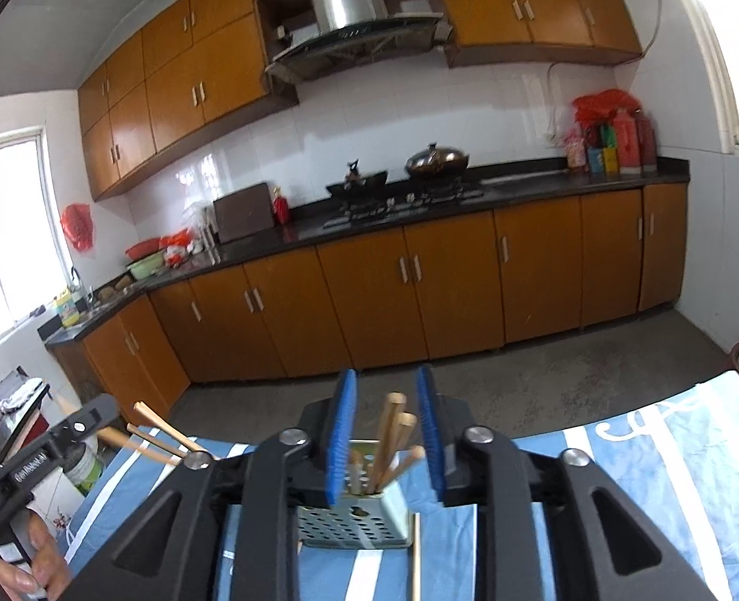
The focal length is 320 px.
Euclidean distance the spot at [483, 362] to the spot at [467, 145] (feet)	4
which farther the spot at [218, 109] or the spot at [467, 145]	spot at [467, 145]
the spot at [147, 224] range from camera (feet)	7
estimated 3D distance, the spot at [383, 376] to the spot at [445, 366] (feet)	1
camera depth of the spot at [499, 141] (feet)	5
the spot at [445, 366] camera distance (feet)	5
